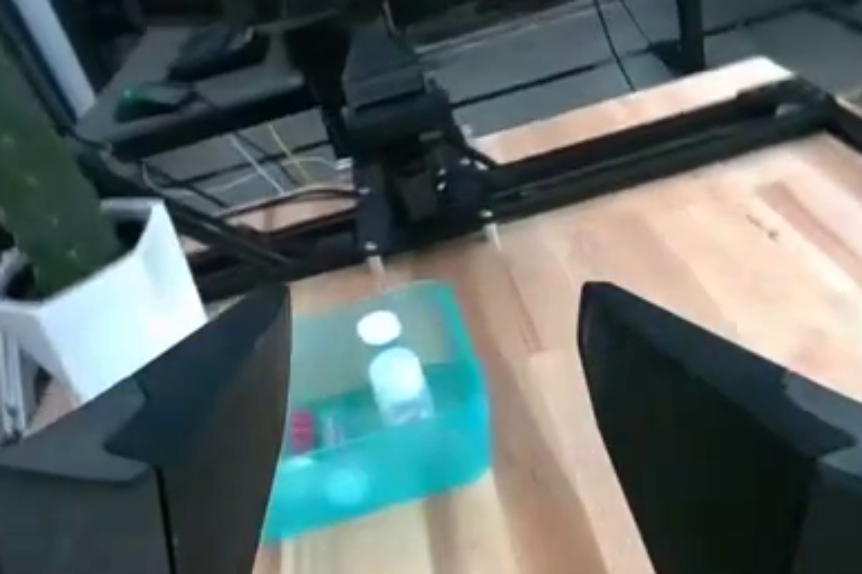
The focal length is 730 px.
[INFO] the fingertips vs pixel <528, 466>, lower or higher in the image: higher
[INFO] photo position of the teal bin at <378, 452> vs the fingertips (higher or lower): lower
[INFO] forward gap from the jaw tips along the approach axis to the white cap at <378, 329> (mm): 315
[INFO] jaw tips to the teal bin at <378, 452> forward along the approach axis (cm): 22.8
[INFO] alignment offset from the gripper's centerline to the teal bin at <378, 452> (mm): left: 10, down: 223
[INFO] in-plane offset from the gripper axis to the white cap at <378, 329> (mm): left: 10, down: 198
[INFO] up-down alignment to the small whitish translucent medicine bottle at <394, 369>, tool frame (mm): down: 196
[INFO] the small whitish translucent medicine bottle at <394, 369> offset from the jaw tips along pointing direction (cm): 26.7
